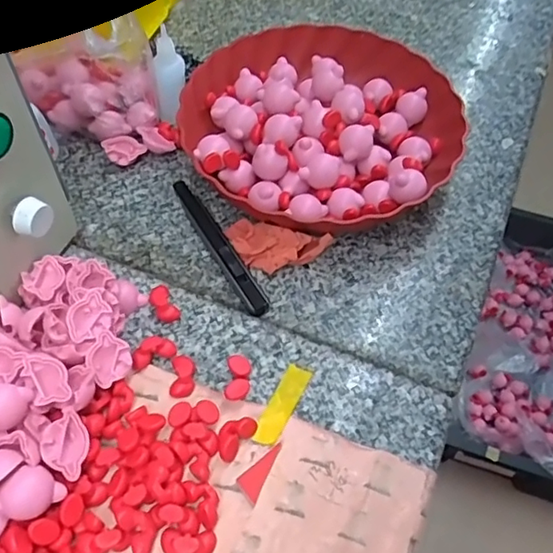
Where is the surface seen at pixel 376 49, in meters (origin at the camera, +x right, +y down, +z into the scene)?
(0.100, -0.228, 0.568)

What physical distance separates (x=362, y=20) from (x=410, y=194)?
0.33 metres

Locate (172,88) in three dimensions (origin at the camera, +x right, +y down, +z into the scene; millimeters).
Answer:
(-97, -175, 530)

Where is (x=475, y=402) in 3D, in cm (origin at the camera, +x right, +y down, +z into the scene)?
(40.8, 25.9, 116.5)

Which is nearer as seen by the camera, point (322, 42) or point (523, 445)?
point (322, 42)

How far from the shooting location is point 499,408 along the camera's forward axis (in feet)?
3.82

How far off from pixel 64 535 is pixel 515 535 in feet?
3.29

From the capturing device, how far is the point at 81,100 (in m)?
0.52

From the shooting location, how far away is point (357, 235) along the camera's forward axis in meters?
0.48

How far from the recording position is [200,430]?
1.187ft

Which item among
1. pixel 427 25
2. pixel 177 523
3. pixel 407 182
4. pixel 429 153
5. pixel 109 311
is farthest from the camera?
pixel 427 25

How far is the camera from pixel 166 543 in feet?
1.08

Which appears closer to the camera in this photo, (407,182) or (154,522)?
(154,522)

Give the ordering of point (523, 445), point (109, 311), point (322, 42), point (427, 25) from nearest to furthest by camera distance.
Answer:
point (109, 311)
point (322, 42)
point (427, 25)
point (523, 445)

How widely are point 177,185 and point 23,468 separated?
27.3 cm

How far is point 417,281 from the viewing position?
0.46 metres

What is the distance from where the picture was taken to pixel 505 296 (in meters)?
1.31

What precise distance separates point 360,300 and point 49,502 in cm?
25.6

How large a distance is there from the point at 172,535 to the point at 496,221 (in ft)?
1.19

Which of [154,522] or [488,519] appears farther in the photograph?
[488,519]

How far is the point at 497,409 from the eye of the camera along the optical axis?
45.89 inches

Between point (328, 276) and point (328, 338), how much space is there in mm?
56

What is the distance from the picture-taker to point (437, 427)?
1.260ft
